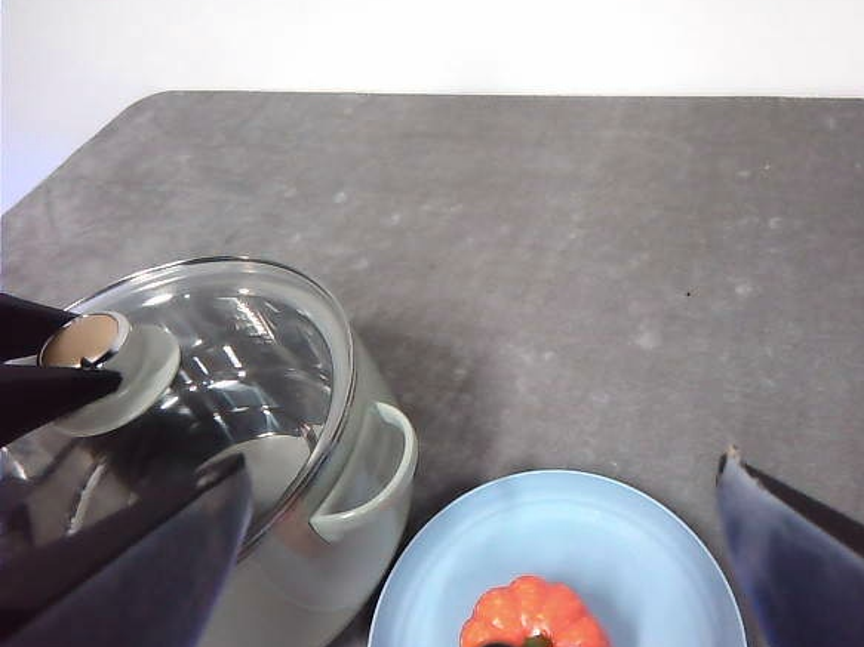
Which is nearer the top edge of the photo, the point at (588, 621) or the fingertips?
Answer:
The fingertips.
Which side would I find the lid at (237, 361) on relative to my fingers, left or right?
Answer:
Left.
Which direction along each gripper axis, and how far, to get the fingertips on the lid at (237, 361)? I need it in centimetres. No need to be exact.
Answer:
Left 17 cm; down 10 cm; forward 30 cm.
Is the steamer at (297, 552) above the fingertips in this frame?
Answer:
Nope.
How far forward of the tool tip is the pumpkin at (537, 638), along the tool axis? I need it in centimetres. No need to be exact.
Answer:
13 cm.
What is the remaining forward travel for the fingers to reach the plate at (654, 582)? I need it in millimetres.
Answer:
192 mm.
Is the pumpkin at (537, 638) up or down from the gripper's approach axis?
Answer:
Down.
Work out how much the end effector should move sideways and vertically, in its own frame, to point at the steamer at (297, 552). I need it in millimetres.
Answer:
Left 89 mm; down 135 mm.
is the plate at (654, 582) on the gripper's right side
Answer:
Yep.
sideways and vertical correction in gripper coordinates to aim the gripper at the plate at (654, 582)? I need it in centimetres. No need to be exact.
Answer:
Right 10 cm; down 19 cm.
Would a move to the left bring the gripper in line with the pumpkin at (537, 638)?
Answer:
Nope.
